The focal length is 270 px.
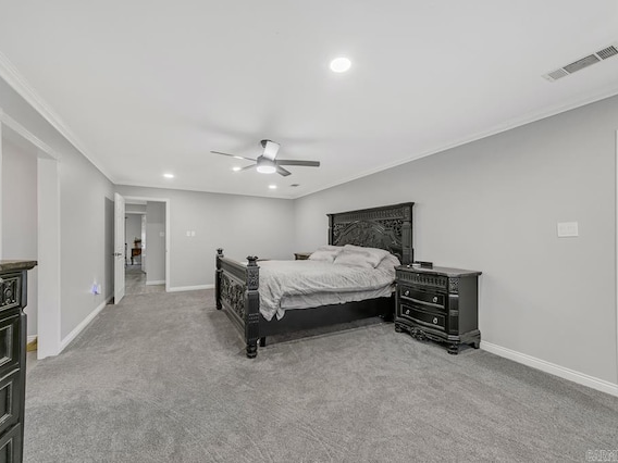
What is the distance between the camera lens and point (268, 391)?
2.19 meters

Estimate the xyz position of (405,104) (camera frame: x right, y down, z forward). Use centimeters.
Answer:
(87, -115, 250)

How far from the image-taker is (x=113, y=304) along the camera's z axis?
4.89 m

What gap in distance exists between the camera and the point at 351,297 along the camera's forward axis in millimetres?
3551

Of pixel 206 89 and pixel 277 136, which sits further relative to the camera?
pixel 277 136

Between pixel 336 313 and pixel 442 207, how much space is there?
1.94 m

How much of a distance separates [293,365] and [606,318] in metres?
2.66

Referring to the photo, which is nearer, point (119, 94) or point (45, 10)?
point (45, 10)

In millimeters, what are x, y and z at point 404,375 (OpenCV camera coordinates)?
(849, 1291, 2469)

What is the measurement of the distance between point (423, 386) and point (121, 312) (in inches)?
178

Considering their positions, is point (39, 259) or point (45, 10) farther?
point (39, 259)

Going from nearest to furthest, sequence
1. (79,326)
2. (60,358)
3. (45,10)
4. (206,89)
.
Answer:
(45,10), (206,89), (60,358), (79,326)

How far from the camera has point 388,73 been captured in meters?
2.02

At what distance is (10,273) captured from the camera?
3.58ft

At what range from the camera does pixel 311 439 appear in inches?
66.3

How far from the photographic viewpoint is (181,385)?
2270mm

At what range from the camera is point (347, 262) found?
4.27m

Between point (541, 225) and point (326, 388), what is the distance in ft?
8.25

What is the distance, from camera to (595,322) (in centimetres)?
232

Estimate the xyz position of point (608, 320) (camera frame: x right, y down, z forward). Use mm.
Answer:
(2421, 717, 2251)

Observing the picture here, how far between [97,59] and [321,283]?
2807mm

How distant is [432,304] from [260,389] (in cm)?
205

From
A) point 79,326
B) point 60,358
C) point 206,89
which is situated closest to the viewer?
point 206,89
